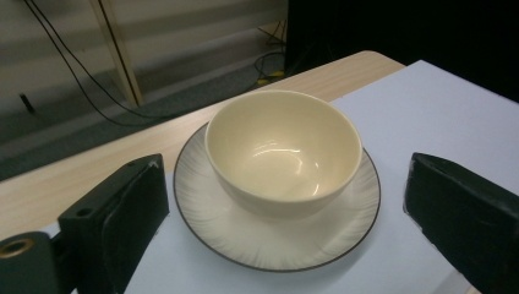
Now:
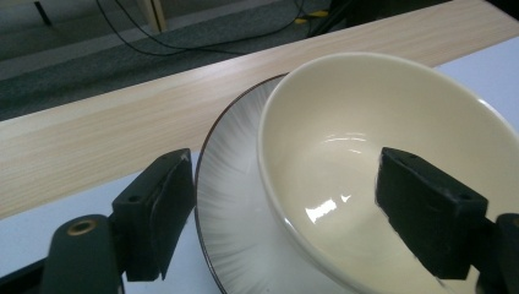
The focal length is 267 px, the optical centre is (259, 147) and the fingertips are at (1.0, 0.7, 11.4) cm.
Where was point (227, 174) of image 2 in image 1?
[196, 178]
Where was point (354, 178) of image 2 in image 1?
[283, 167]
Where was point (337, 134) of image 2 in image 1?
[266, 142]
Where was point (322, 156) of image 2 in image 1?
[260, 158]
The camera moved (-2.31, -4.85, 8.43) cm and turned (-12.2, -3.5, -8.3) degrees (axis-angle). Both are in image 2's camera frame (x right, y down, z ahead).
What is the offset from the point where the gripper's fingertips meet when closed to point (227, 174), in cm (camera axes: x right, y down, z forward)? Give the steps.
Same point in image 1: (196, 178)
Lens distortion: small
Without the rotation = (196, 178) rotated by (12.2, 3.5, 8.3) degrees = (213, 113)
Shift in y = 113 - 174 = -61 px
Pixels from centre = 113 - 147 = -34 px
Depth = (focal length × move down - pixels from centre × move ahead) / shift = (267 × (-4.85) - (-34) × 8.43) / (-61) = (-1294.95 - (-286.62)) / (-61) = -1008.33 / (-61) = 16.5 cm
Right of the camera = (x - centre x) × depth / focal length = (227 - 259) × 16.5 / 267 = -2.0 cm
Down from the camera = (y - centre y) × depth / focal length = (174 - 147) × 16.5 / 267 = 1.7 cm
From the fingertips = (right, down, depth) - fingertips = (-2.0, 1.7, 16.5) - (1.0, 0.7, 11.4) = (-3.0, 1.0, 5.1) cm
Between the fingers? no
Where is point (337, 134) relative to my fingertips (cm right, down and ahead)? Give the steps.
Same point in image 1: (266, 142)
Lens distortion: small
Without the rotation = (266, 142) rotated by (12.2, 3.5, 8.3) degrees = (288, 86)
Shift in x = 288 - 337 = -49 px
Pixels from centre = 288 - 259 = 29 px
Depth = (focal length × move right - pixels from centre × move ahead) / shift = (267 × (-2.31) - 29 × 8.43) / (-49) = (-616.77 - 244.47) / (-49) = -861.24 / (-49) = 17.6 cm
Right of the camera = (x - centre x) × depth / focal length = (337 - 259) × 17.6 / 267 = 5.1 cm
Down from the camera = (y - centre y) × depth / focal length = (134 - 147) × 17.6 / 267 = -0.9 cm
From the fingertips = (right, down, depth) - fingertips = (5.1, -0.9, 17.6) - (1.0, 0.7, 11.4) = (4.1, -1.6, 6.2) cm
Between the fingers? no
